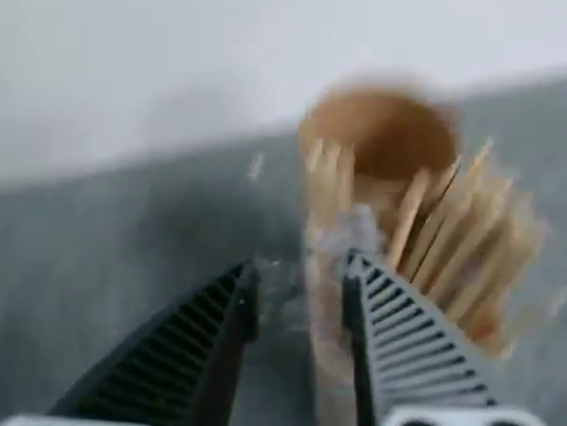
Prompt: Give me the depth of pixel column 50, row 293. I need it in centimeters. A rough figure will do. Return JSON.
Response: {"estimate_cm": 41}

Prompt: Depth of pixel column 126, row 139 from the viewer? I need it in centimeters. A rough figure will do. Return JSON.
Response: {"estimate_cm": 47}

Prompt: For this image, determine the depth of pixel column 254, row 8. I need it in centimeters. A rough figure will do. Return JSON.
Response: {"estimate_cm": 40}

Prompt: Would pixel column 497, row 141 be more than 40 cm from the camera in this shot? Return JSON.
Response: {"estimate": true}

